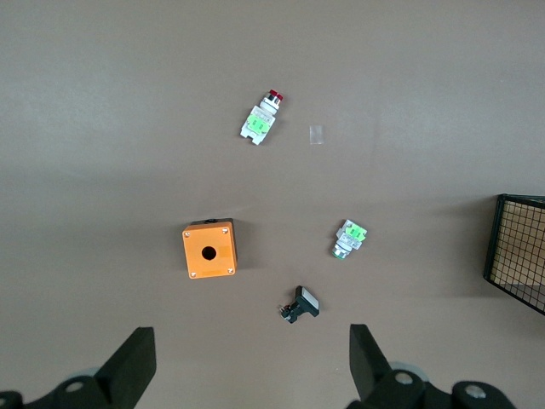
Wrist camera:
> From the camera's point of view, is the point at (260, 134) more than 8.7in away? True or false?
true
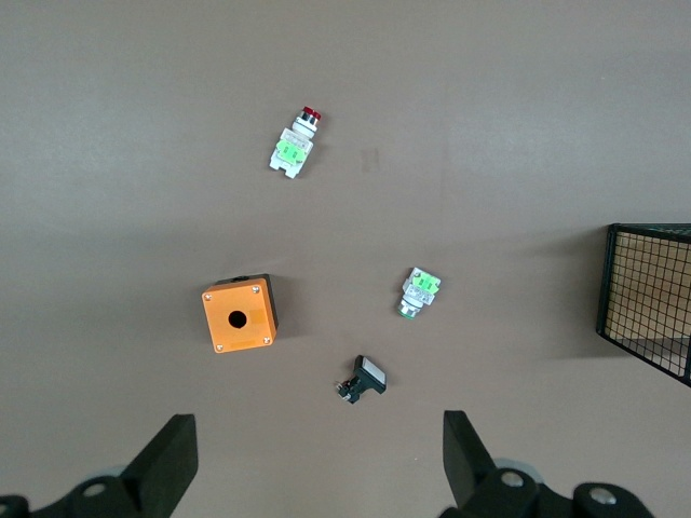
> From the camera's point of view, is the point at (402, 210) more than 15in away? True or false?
true
